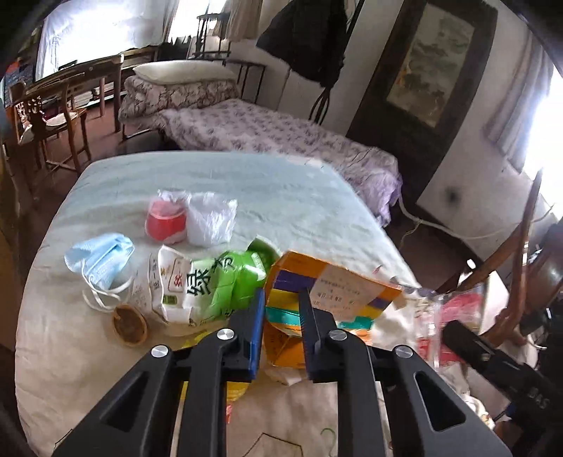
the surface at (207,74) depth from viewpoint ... 107.2cm
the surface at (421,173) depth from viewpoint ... 104.7cm
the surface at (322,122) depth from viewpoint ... 136.7cm
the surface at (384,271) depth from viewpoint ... 24.0cm
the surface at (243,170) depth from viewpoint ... 30.9cm
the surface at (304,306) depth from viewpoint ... 10.3cm
